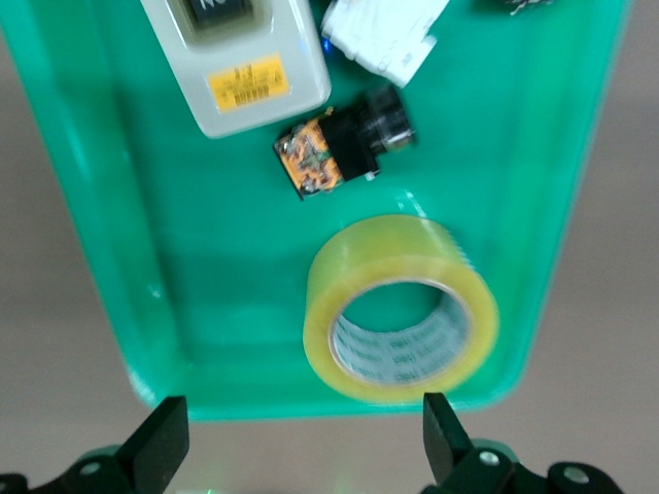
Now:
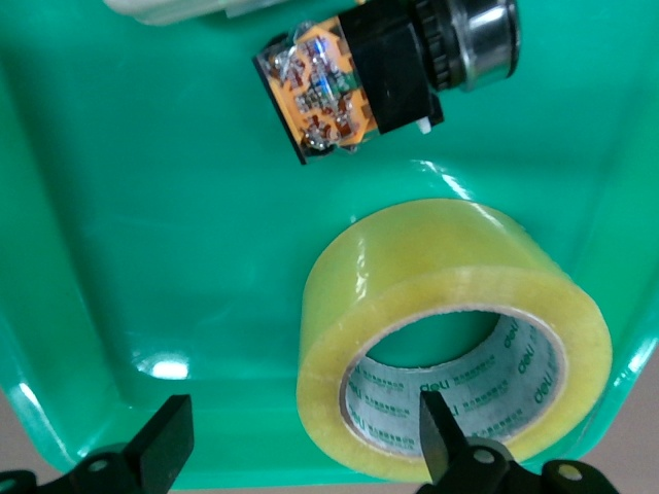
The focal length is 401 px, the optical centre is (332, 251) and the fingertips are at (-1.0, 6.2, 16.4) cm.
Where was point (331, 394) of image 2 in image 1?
[324, 337]
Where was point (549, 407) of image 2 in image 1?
[465, 345]
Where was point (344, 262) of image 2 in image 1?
[330, 256]
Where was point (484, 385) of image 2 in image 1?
[432, 339]
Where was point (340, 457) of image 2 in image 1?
[333, 383]
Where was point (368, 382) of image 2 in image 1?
[352, 339]
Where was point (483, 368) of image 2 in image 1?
[432, 329]
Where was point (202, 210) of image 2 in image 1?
[241, 228]
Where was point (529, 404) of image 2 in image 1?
[455, 346]
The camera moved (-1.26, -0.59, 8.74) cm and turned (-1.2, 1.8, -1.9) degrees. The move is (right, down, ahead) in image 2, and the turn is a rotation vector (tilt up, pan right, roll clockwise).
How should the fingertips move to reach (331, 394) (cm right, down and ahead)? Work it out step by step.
Match in image 1: (324, 337)
Lens distortion: small
Without the rotation = (324, 337) rotated by (1.2, -1.8, 1.9) degrees = (309, 328)
Disparity in y = 328 - 394 = -66 px
Pixels from centre = 328 - 251 = 77 px
Depth = (focal length * move down - pixels from centre * move ahead) / disparity = (401 * (-0.59) - 77 * 8.74) / (-66) = (-236.59 - 672.98) / (-66) = -909.57 / (-66) = 13.8 cm
Right of the camera = (x - centre x) * depth / focal length = (331 - 332) * 13.8 / 401 = 0.0 cm
Down from the camera = (y - centre y) * depth / focal length = (394 - 251) * 13.8 / 401 = 4.9 cm
Offset = (right, down, depth) - fingertips = (0.0, 4.9, 13.8) - (-1.0, 6.2, 16.4) = (1.0, -1.3, -2.6) cm
Would closing now pinch that exact spot? maybe
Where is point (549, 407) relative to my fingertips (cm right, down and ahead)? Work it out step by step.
Match in image 1: (465, 345)
Lens distortion: small
Without the rotation = (465, 345) rotated by (1.2, -1.8, 1.9) degrees = (448, 339)
Disparity in x = 448 - 549 = -101 px
Pixels from centre = 448 - 332 = 116 px
Depth = (focal length * move right - pixels from centre * move ahead) / disparity = (401 * (-1.26) - 116 * 8.74) / (-101) = (-505.26 - 1013.84) / (-101) = -1519.1 / (-101) = 15.0 cm
Right of the camera = (x - centre x) * depth / focal length = (549 - 332) * 15.0 / 401 = 8.1 cm
Down from the camera = (y - centre y) * depth / focal length = (407 - 251) * 15.0 / 401 = 5.8 cm
Offset = (right, down, depth) - fingertips = (8.1, 5.8, 15.0) - (-1.0, 6.2, 16.4) = (9.1, -0.4, -1.4) cm
Would closing now pinch that exact spot? no
